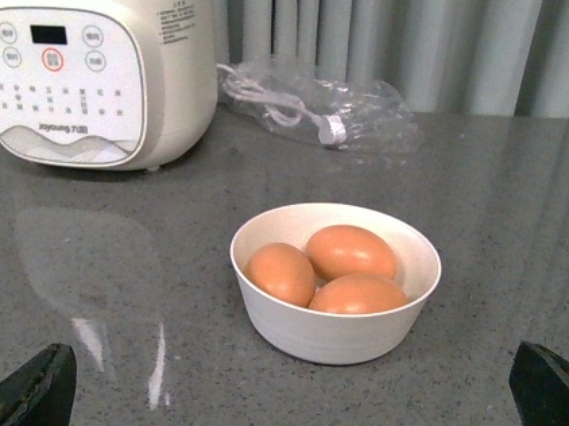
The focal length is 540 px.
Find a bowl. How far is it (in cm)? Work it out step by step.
Location: (326, 339)
Edge pixels: (239, 283), (437, 283)
Span in the image = 437 - 239 = 198 px
True span ≈ 10.7 cm
Distance = focal length · true span / span in the image = 540 · 10.7 / 198 = 29.2 cm
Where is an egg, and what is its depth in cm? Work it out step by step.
Location: (279, 268)
Edge pixels: (252, 256), (315, 287)
Span in the image = √((315 - 252)² + (287 - 256)²) = 70 px
True span ≈ 4.1 cm
Distance = focal length · true span / span in the image = 540 · 4.1 / 70 = 31.6 cm
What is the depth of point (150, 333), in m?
0.318
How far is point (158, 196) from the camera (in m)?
0.475
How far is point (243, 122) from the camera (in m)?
0.650
